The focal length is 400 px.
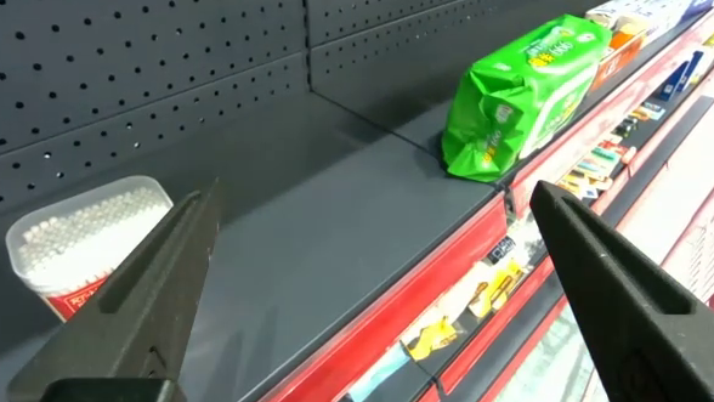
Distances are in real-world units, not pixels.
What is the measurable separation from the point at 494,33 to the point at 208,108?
0.523m

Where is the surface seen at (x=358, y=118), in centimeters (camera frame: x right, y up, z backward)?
(0.1, 10.2, -49.6)

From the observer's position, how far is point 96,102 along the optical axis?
39.0 cm

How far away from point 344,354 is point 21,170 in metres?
0.352

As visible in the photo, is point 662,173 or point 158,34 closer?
point 158,34

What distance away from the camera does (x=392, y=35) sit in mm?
628

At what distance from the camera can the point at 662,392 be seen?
0.242 feet

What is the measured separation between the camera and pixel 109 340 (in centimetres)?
7.1

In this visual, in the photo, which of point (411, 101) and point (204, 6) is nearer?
point (204, 6)

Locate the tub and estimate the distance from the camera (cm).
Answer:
[84, 239], 24.1 cm

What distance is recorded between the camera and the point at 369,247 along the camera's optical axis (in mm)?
336

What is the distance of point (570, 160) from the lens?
1.511 ft

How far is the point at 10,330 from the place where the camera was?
0.289m

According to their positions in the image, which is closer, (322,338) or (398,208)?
(322,338)

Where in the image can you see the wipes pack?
[520,94]

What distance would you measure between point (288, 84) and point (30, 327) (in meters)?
0.382

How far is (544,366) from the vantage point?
3.909ft

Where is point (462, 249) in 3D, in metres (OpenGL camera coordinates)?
(0.093, -0.044, -0.357)

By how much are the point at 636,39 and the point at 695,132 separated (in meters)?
1.928
